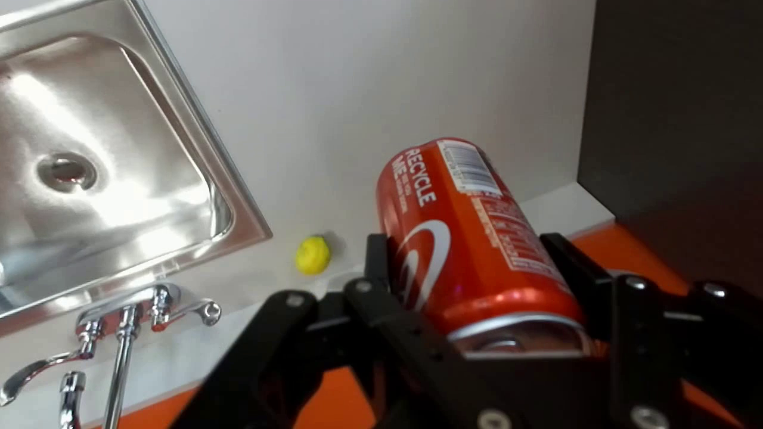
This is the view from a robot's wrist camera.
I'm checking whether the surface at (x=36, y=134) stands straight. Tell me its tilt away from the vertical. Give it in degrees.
80 deg
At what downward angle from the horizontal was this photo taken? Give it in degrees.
48 deg
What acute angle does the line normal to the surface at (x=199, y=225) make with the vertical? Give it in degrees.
58 deg
